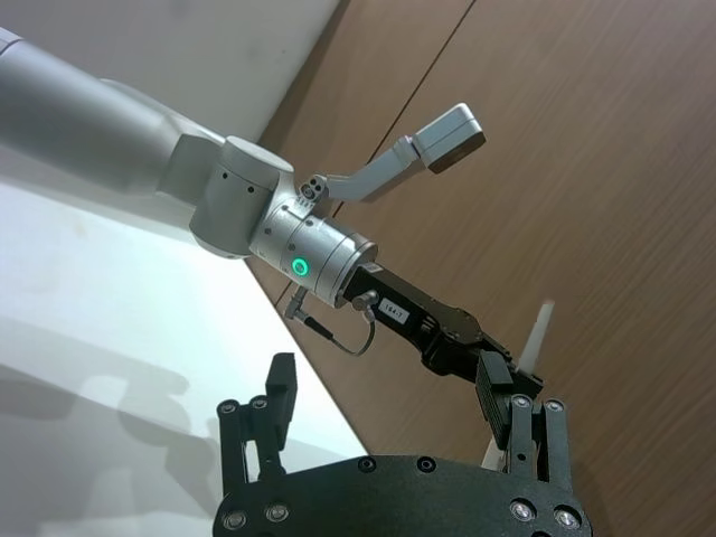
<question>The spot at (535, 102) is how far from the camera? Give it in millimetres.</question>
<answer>530 millimetres.</answer>
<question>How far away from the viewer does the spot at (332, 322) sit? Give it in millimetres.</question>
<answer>677 millimetres.</answer>
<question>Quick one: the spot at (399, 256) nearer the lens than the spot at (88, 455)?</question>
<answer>No.</answer>
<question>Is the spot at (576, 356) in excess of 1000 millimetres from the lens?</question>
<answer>No.</answer>
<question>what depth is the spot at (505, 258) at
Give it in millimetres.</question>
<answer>511 millimetres.</answer>
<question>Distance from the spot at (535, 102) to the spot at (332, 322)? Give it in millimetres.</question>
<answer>409 millimetres.</answer>
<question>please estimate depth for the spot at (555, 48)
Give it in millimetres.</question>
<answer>526 millimetres.</answer>
